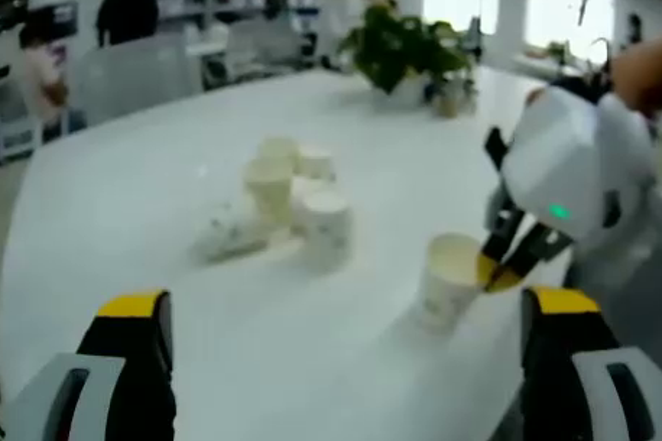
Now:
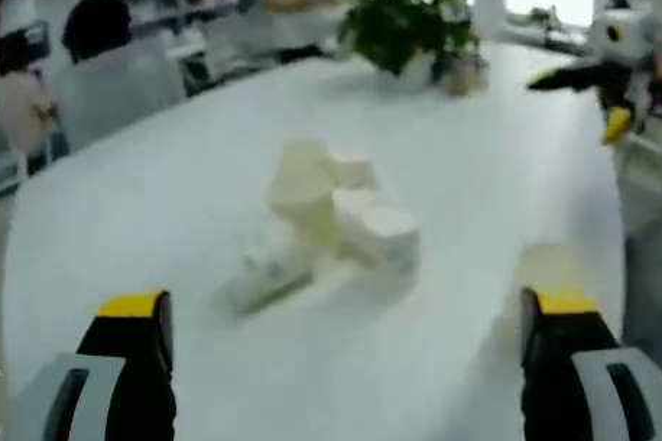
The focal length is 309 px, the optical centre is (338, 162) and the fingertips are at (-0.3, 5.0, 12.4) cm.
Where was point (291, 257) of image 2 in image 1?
[250, 225]
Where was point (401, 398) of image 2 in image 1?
[314, 351]
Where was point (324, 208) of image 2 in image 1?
[283, 190]
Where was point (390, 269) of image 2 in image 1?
[323, 242]
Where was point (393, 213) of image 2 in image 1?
[332, 197]
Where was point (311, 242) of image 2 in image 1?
[269, 216]
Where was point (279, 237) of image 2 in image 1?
[244, 207]
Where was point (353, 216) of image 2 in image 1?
[299, 196]
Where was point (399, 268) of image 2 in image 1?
[332, 242]
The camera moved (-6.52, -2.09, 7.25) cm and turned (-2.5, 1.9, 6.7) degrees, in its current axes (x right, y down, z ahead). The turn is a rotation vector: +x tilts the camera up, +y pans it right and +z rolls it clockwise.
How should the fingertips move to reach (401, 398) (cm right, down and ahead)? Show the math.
In image 1: (314, 351)
Lens distortion: too large to triangulate
Depth by eye ≈ 19.1 cm
Right of the camera ≈ 5.0 cm
Down from the camera ≈ 19.0 cm
Offset = (right, down, depth) - fingertips = (5.0, 19.0, 19.1) - (-0.3, 5.0, 12.4) = (5.3, 14.0, 6.7) cm
Would closing now pinch that exact spot? no
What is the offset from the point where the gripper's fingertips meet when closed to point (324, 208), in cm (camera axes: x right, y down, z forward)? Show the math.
In image 1: (283, 190)
Lens distortion: small
With the camera's turn undone = (283, 190) rotated by (2.5, -1.9, -6.7) degrees = (275, 183)
Parallax in x = 275 - 324 = -49 px
Pixels from centre = 275 - 338 = -63 px
Depth = (focal length × move right - pixels from centre × move ahead) / parallax = (309 × (-6.52) - (-63) × 7.25) / (-49) = (-2014.68 - (-456.75)) / (-49) = -1557.93 / (-49) = 31.8 cm
Right of the camera = (x - centre x) × depth / focal length = (324 - 338) × 31.8 / 309 = -1.4 cm
Down from the camera = (y - centre y) × depth / focal length = (208 - 162) × 31.8 / 309 = 4.7 cm
Offset = (right, down, depth) - fingertips = (-1.4, 4.7, 31.8) - (-0.3, 5.0, 12.4) = (-1.1, -0.3, 19.4) cm
Would closing now pinch that exact spot? no
